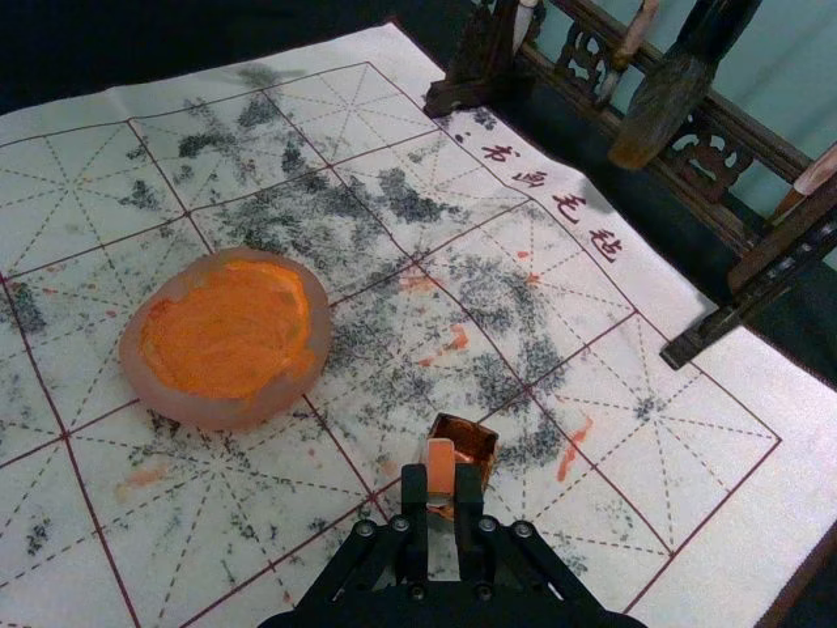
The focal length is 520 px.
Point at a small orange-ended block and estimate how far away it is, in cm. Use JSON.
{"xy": [440, 448], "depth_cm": 15.9}
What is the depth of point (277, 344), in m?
0.252
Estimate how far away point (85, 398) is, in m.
0.238
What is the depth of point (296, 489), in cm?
22.7
